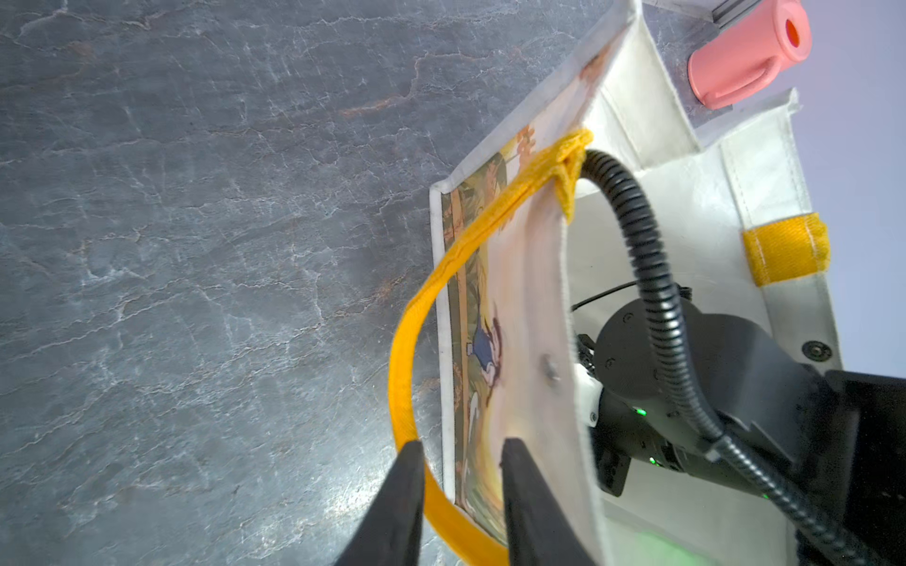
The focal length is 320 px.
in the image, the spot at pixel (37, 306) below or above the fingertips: above
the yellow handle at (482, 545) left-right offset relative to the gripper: right by 0.8 cm
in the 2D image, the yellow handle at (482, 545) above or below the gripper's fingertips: below
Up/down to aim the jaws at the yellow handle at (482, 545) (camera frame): down
